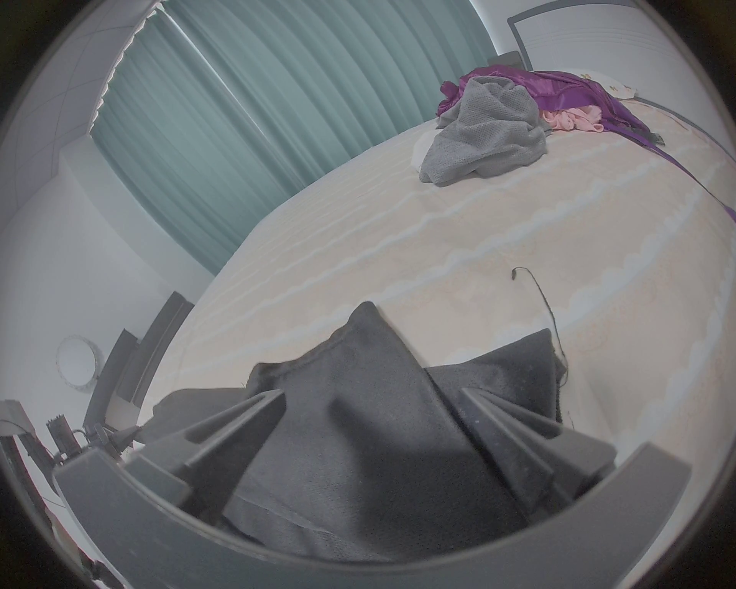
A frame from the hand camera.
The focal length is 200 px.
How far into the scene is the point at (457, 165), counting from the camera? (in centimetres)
Somewhere near 20.3 centimetres.
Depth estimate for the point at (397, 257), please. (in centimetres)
19.0 centimetres from the camera.
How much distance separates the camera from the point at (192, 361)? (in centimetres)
Maybe 30.6 centimetres.
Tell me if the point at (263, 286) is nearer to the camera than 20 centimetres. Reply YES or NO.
NO
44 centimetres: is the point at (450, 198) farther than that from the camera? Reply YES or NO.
NO
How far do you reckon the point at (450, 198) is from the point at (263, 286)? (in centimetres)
They're about 32.2 centimetres apart.
